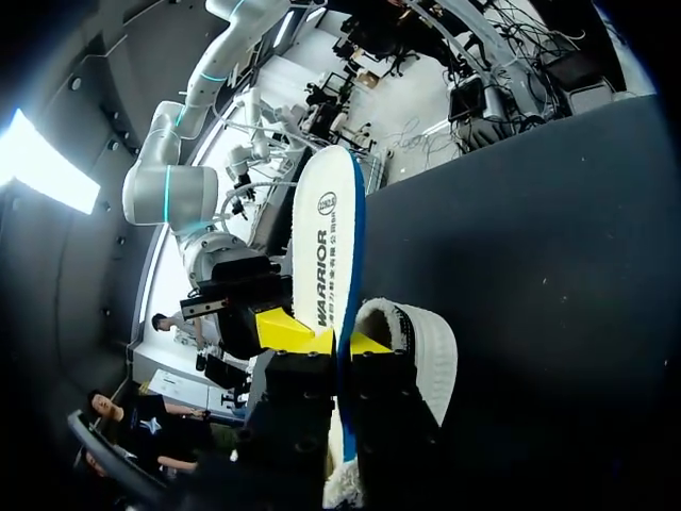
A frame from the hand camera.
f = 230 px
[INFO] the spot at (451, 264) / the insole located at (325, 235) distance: 0.1 m.
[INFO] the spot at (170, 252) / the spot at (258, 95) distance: 3.7 m.
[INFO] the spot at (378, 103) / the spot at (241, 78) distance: 3.4 m.
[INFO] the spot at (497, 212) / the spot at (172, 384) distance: 4.3 m.
